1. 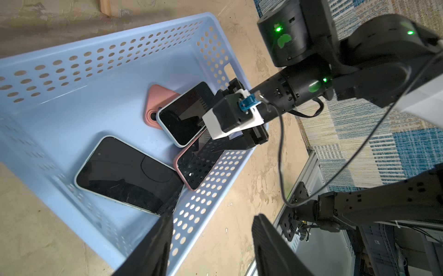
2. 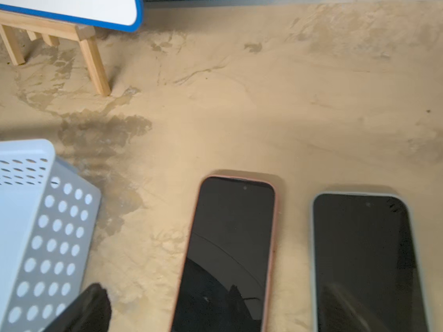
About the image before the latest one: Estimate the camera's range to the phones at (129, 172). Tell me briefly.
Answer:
Around 22.8 centimetres.
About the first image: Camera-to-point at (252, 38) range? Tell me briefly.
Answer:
It's about 52.6 centimetres away.
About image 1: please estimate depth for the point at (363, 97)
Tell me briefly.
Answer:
Depth: 16.7 centimetres.
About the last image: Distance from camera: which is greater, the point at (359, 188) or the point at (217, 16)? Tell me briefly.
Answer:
the point at (217, 16)
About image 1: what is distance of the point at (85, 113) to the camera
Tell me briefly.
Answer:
Depth: 21.5 centimetres.
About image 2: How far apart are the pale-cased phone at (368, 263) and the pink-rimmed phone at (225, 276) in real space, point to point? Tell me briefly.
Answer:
It's about 11.1 centimetres.
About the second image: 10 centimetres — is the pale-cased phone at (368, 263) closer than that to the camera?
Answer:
No
